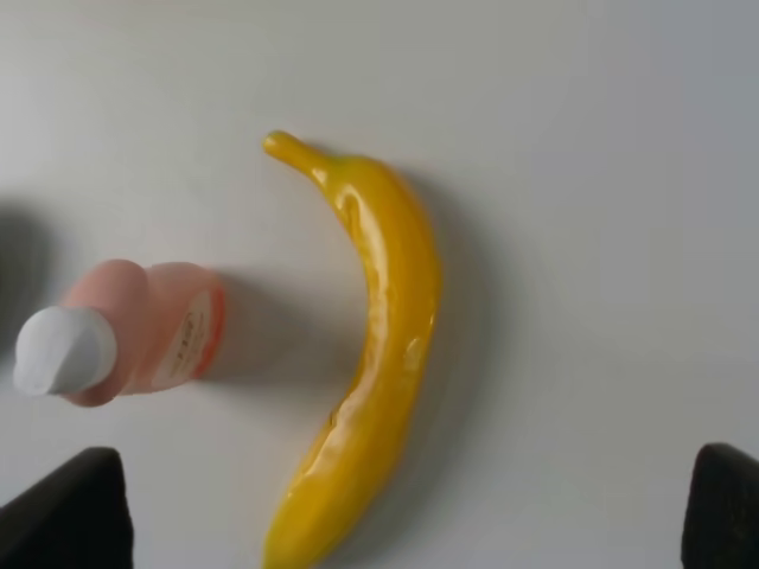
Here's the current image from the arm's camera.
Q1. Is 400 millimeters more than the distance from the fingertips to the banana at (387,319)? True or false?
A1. true

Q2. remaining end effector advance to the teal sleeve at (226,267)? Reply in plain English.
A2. There isn't a teal sleeve in this view.

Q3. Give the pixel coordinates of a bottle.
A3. (132,331)

